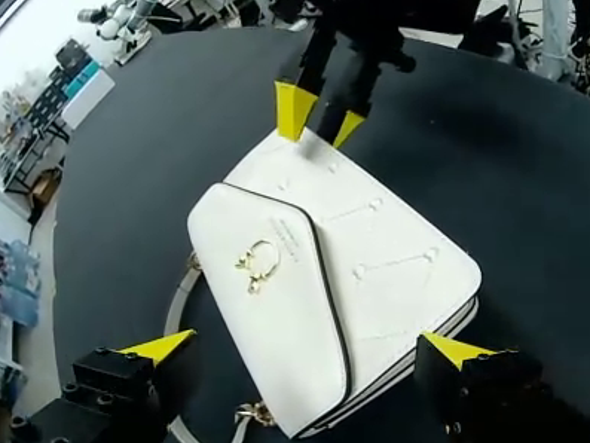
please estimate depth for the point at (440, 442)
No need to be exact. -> 14 cm
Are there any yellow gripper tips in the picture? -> Yes, there are.
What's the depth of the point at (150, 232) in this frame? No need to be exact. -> 38 cm
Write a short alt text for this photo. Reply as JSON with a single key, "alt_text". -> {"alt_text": "A white handbag with gold-coloured hardware lies on a dark round table, with yellow-tipped robot grippers around it."}
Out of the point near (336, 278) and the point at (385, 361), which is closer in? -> the point at (385, 361)
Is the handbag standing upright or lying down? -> The handbag is lying down on the table.
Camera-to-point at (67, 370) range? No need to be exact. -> 33 cm
